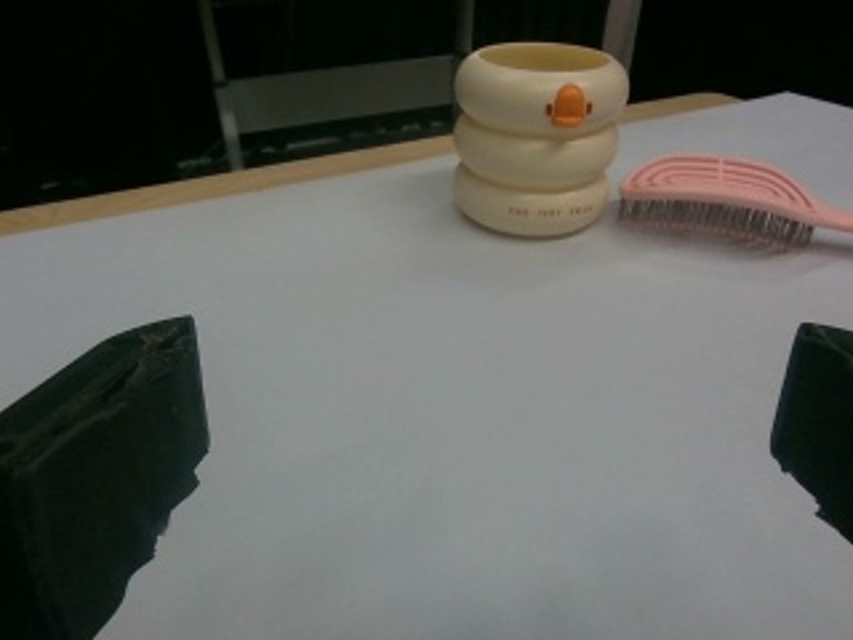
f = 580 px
Query: I'm curious how wide the cup located at <542, 92> is. (in mm)
Result: Around 98 mm
Query: What is the direct line distance between the brush located at <726, 196> and the cup located at <542, 92> (mm)?
Result: Around 132 mm
